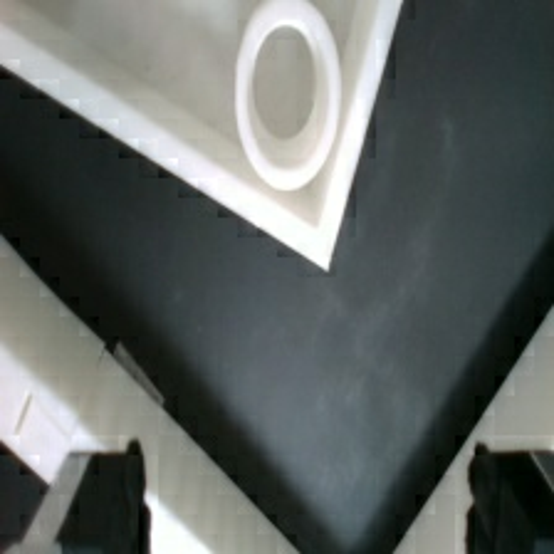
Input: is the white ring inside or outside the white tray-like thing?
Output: inside
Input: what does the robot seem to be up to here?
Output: maybe picking or placing a part
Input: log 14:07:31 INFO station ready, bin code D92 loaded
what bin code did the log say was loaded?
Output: bin code D92
Input: Distance of the spot at (x=293, y=95) from the lens, in centimeters? Roughly is fine. Don't use digits.
Output: fourteen centimetres
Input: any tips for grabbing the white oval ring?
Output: grip its rim gently
